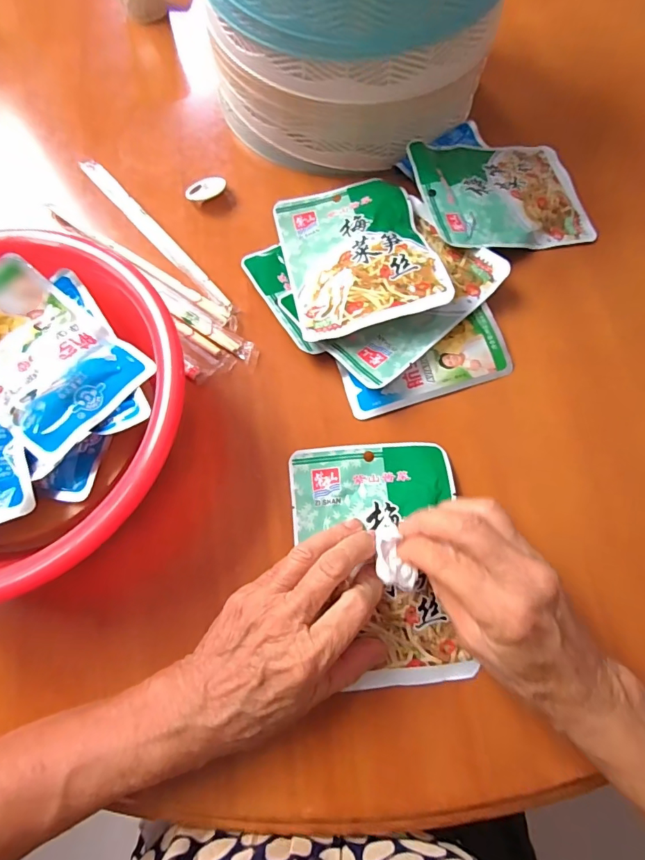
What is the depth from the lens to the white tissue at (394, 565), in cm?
27.3
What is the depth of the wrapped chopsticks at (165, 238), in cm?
37.7
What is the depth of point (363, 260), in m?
0.344
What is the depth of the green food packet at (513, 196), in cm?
37.9
